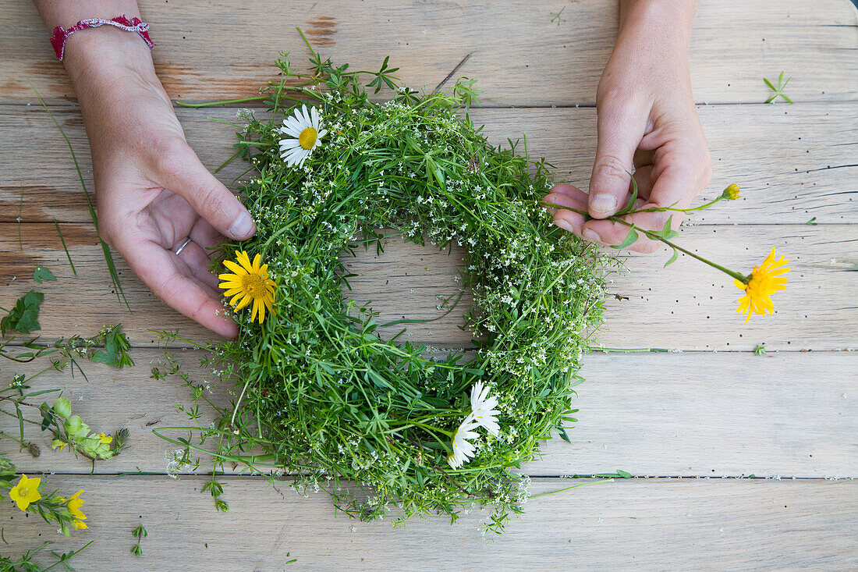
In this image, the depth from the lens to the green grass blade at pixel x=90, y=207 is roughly 423 millimeters.
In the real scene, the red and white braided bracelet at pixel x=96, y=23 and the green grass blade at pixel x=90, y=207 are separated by 117 millimeters, point to point.
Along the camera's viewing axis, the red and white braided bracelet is 402 millimeters out.
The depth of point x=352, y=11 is 433 millimeters.
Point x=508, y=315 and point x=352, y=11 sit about 236 millimeters from each other.
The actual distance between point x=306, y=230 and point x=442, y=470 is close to 164 millimeters.
